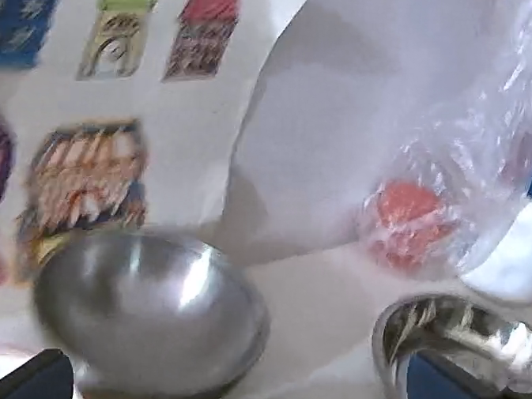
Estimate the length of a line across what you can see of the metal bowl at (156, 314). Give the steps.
Real size: about 12.5 cm
Edges: (34, 295), (267, 333)
Size in pixels = sqrt((267 - 34)^2 + (333 - 295)^2) = 236 px
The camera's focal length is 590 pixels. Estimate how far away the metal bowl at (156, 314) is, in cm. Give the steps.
Depth = focal length * real size / size in pixels = 590 * 12.5 / 236 = 31.2 cm
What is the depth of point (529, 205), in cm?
45.0
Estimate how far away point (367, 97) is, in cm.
43.8
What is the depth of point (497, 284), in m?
0.480
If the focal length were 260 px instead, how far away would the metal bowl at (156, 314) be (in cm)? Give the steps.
Depth = focal length * real size / size in pixels = 260 * 12.5 / 236 = 13.8 cm
